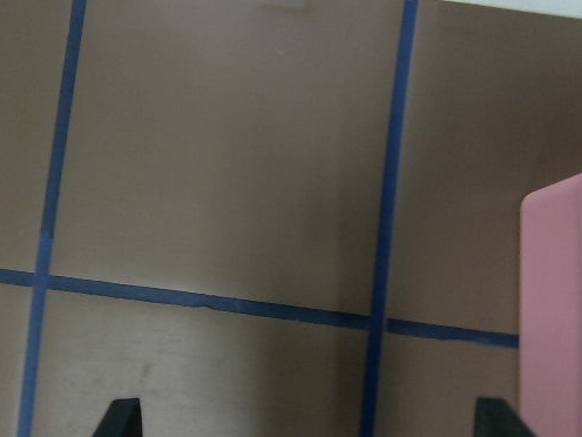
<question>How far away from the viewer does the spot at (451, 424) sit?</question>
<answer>Roughly 0.386 m.</answer>
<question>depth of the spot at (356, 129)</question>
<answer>Roughly 0.389 m.</answer>
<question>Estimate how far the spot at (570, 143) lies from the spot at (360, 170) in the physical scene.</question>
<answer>Roughly 0.148 m.</answer>
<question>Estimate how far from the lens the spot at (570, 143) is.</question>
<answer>Roughly 0.389 m.</answer>
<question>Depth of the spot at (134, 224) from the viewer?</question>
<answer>Roughly 0.388 m.</answer>
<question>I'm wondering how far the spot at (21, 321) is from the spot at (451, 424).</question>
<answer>Roughly 0.314 m.</answer>
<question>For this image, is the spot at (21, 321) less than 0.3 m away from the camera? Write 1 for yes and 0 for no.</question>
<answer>0</answer>
